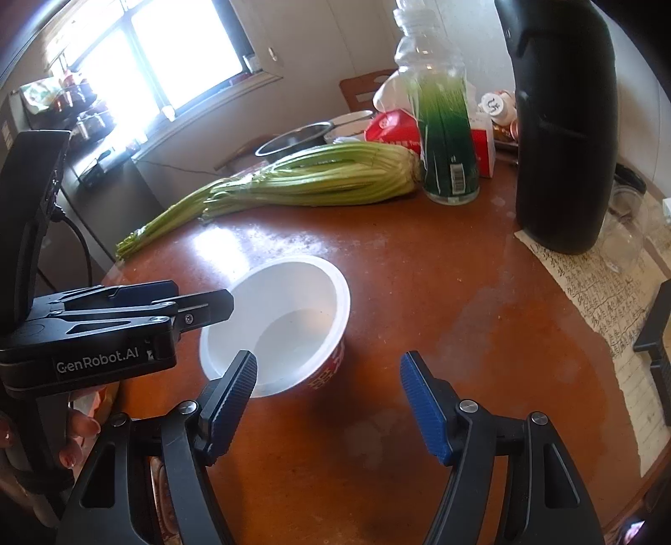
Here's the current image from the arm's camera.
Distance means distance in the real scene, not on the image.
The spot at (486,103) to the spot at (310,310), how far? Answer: Roughly 439 millimetres in a straight line.
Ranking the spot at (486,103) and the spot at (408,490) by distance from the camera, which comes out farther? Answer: The farther one is the spot at (486,103).
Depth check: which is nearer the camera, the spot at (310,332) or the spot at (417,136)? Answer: Closer: the spot at (310,332)
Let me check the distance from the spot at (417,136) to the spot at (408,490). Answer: Roughly 357 millimetres.
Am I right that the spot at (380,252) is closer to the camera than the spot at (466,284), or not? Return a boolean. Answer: false
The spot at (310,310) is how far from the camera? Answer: About 207 millimetres.
